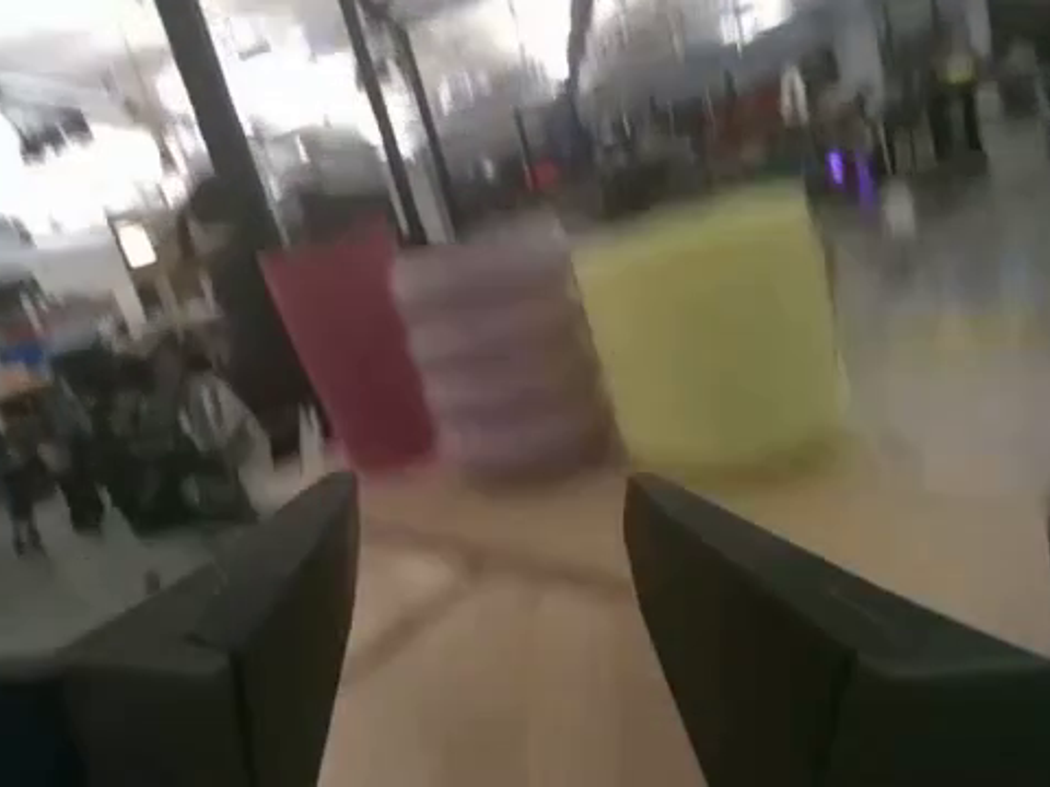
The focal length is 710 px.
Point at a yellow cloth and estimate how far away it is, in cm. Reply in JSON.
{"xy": [705, 283], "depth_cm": 24.1}
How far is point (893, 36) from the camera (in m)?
3.594
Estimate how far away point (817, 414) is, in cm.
25.2
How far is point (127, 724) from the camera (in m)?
0.043
